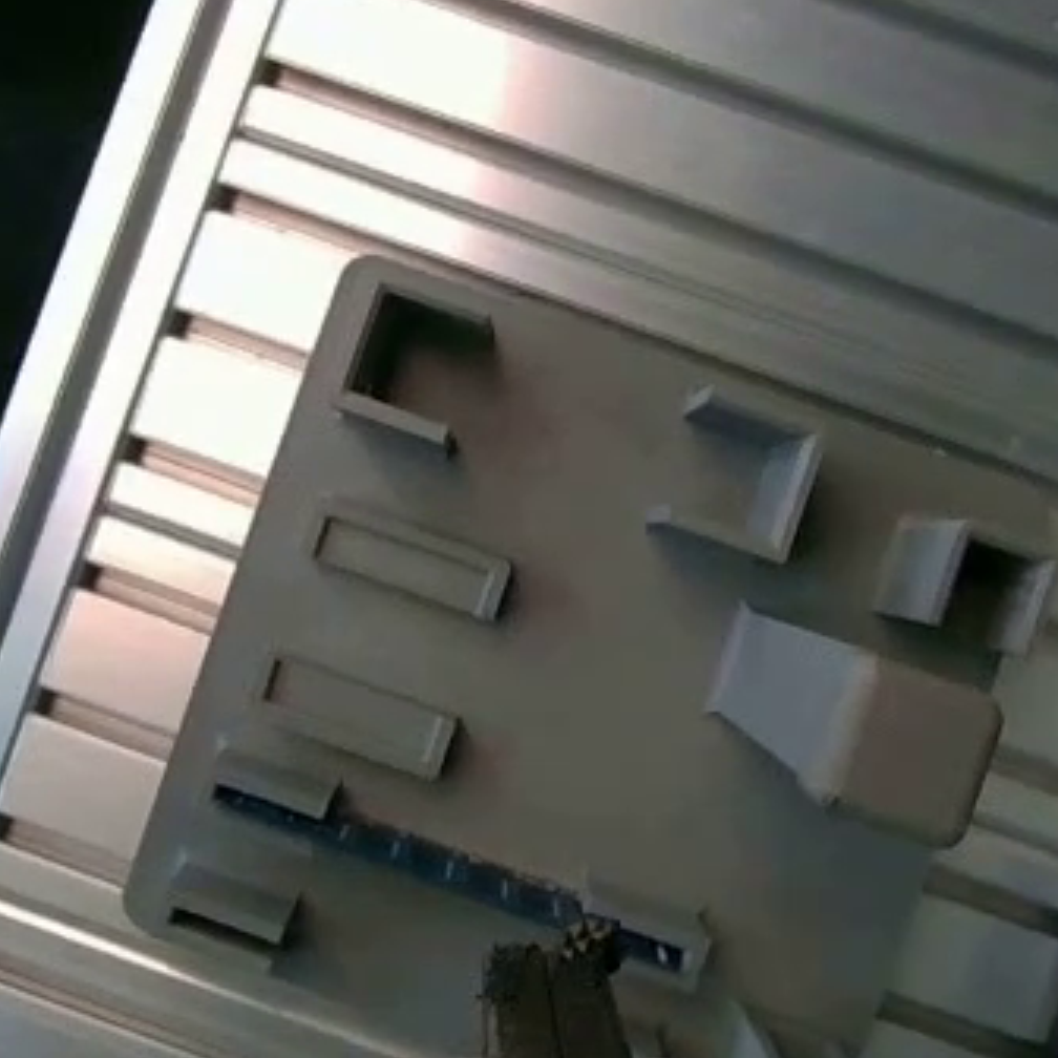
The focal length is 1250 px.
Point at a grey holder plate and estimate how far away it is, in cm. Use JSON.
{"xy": [451, 744], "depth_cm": 36.1}
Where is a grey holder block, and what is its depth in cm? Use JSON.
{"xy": [886, 738], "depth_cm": 22.2}
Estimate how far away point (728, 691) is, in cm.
35.1
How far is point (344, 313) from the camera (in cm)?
36.6
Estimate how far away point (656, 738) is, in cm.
36.0
